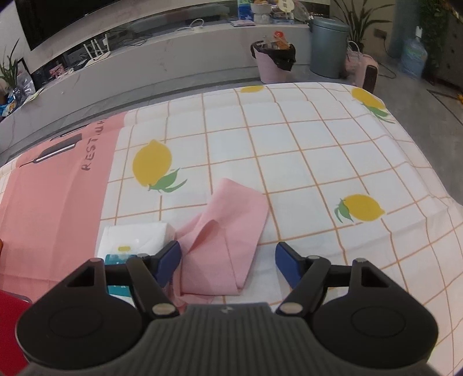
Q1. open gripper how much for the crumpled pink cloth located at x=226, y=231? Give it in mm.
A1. 61

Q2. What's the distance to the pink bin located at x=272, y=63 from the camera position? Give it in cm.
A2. 94.9

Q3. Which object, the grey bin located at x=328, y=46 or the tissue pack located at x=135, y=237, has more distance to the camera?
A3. grey bin

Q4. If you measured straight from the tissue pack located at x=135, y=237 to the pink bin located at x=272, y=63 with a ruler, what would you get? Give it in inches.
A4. 44.0

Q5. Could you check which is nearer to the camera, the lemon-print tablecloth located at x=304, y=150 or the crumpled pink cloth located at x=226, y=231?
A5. crumpled pink cloth

